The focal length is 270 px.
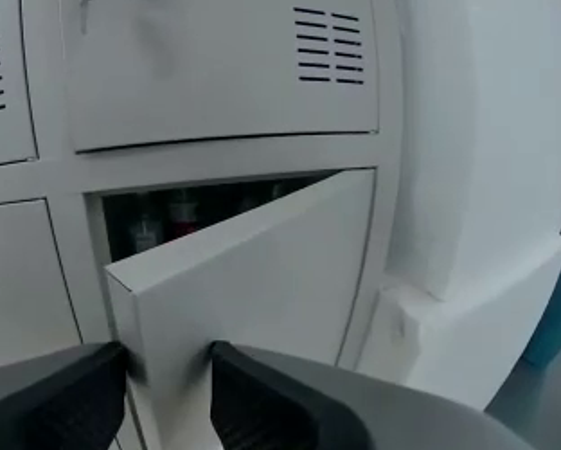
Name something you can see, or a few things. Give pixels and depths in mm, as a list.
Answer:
- locker door (265, 258): 122 mm

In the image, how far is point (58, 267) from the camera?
168 millimetres

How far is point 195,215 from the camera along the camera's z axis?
48.2 cm

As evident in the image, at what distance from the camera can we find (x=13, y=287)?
0.15 m

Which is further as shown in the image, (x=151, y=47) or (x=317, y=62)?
(x=317, y=62)

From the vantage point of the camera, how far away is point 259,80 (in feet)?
0.63

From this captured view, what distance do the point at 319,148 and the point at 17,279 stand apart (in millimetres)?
286

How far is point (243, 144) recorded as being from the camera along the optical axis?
205 mm

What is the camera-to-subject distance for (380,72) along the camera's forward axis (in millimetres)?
244

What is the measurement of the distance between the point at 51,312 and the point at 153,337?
18.6cm

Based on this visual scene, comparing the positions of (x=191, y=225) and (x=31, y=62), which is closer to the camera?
(x=31, y=62)

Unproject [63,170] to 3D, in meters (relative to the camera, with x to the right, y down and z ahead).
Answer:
(-0.151, -0.040, 0.149)

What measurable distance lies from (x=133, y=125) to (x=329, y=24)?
181mm

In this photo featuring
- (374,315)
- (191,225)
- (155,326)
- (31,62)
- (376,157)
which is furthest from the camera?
(191,225)

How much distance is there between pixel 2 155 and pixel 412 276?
1.376 ft

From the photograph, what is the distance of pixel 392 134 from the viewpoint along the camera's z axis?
271 mm

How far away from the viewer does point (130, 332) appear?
8.1 centimetres

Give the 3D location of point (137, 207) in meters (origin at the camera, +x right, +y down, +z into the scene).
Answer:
(-0.217, -0.026, 0.379)
